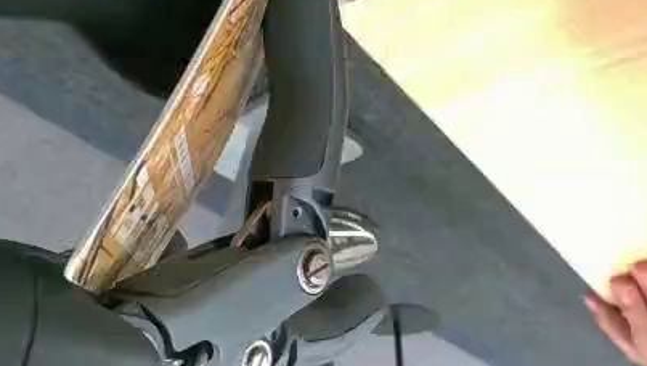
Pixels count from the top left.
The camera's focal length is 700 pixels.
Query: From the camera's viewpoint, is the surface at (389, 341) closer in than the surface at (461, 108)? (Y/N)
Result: N
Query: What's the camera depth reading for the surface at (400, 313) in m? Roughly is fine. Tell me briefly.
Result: The depth of the surface at (400, 313) is 2.4 m.
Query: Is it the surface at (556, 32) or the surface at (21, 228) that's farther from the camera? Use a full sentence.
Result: Comparing how far the surface at (556, 32) and the surface at (21, 228) are from the camera, the farther is the surface at (21, 228).
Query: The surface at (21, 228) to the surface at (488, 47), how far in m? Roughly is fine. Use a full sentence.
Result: The Euclidean distance from the surface at (21, 228) to the surface at (488, 47) measures 2.0 m.
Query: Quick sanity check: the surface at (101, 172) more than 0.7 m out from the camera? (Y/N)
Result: Y
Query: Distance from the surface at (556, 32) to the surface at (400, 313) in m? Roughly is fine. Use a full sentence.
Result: The surface at (400, 313) and the surface at (556, 32) sit about 2.2 m from each other.
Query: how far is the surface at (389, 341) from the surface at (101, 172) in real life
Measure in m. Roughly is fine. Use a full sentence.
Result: The 3D distance between the surface at (101, 172) and the surface at (389, 341) comes to 1.3 m.
